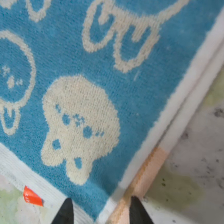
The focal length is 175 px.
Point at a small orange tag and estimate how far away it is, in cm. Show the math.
Location: (32, 197)
Endpoints: (23, 191), (41, 206)
Apparent size = sqrt((41 - 23)^2 + (206 - 191)^2) = 23 px
True size ≈ 1.9 cm
Depth = focal length * true size / apparent size = 175 * 1.9 / 23 = 14.5 cm
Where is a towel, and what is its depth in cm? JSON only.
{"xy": [45, 36], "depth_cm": 9.9}
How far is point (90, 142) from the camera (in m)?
0.11
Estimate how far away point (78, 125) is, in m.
0.11
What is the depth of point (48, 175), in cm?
12.7
